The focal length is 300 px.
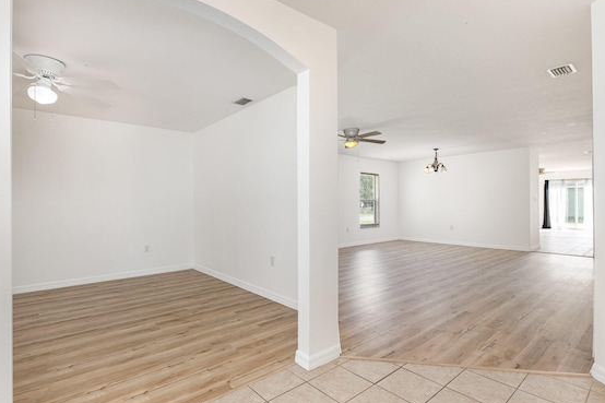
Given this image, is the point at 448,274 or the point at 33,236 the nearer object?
the point at 33,236

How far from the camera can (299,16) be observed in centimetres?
219

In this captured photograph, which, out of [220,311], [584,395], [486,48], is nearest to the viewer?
[584,395]

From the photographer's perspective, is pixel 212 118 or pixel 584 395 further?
pixel 212 118

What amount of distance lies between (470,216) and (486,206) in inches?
19.7

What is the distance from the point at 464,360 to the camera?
2.33m

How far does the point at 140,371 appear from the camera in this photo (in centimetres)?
220

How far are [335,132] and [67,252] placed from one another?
15.1 feet

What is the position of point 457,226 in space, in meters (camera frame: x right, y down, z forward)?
(4.51, 0.74, 8.67)

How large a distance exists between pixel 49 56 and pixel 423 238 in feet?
31.1

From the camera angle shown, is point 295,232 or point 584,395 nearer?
point 584,395

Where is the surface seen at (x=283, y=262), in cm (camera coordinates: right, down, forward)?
(-24, 77, 370)

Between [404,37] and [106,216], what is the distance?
16.4 feet

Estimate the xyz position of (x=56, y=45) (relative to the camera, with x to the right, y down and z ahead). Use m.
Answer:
(-2.06, -1.31, 2.50)

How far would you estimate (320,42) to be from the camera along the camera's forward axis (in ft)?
7.63

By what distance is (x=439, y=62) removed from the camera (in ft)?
9.70

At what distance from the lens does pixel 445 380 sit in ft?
6.76

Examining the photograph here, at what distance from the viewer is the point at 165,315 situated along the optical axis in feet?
11.0

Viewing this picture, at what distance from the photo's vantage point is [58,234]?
14.7ft

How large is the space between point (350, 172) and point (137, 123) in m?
5.42

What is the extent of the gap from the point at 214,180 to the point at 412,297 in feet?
11.6

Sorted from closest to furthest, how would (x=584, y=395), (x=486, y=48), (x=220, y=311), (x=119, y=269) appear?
1. (x=584, y=395)
2. (x=486, y=48)
3. (x=220, y=311)
4. (x=119, y=269)

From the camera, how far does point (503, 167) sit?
305 inches
